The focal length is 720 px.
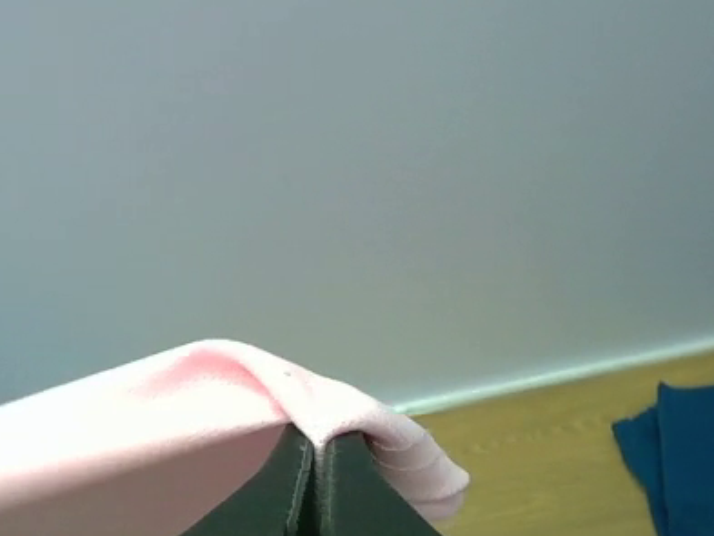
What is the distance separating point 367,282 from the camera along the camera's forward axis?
0.736 metres

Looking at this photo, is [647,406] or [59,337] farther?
[59,337]

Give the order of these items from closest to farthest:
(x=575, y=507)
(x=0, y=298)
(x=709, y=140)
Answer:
1. (x=709, y=140)
2. (x=575, y=507)
3. (x=0, y=298)

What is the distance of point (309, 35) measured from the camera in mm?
574

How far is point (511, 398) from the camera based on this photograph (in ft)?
2.584

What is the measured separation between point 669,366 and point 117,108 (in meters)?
0.598

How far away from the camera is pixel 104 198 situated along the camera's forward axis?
27.10 inches

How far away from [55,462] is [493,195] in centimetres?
53.9

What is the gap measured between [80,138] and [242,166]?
0.478ft

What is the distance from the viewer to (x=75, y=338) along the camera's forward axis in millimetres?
820

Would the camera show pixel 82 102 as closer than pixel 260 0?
No

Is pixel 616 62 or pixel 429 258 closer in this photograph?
pixel 616 62

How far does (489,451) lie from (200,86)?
0.462m

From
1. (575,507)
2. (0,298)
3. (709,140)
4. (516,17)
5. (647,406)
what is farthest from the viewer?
(0,298)

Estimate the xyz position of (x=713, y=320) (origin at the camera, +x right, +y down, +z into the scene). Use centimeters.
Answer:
(37.0, 5.5, 73.7)

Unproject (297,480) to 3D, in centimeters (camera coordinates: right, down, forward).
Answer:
(-0.9, 3.1, 10.1)

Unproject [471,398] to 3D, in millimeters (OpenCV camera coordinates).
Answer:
(131, 150, 811)

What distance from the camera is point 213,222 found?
69.8 cm

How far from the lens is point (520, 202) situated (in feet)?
2.167

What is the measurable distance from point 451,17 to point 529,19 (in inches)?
2.31

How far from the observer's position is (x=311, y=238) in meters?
0.703

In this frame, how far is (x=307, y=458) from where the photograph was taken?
0.111m

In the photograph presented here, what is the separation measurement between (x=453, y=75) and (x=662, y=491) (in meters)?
0.405
